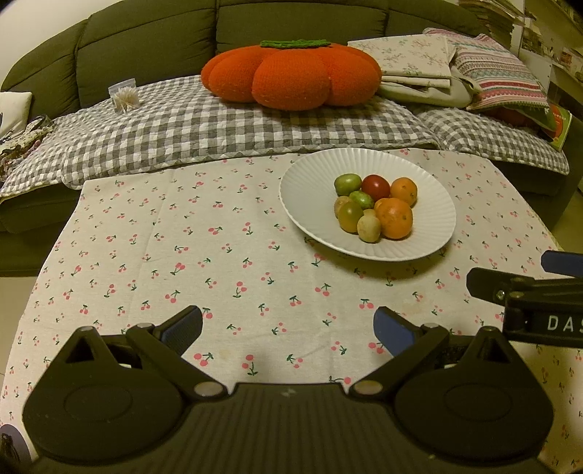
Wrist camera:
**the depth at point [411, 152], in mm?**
411 mm

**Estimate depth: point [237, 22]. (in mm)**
672 mm

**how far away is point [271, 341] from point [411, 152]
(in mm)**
380 mm

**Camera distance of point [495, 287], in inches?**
4.7 in

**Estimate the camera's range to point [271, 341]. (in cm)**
22.1 cm

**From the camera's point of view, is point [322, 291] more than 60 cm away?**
no

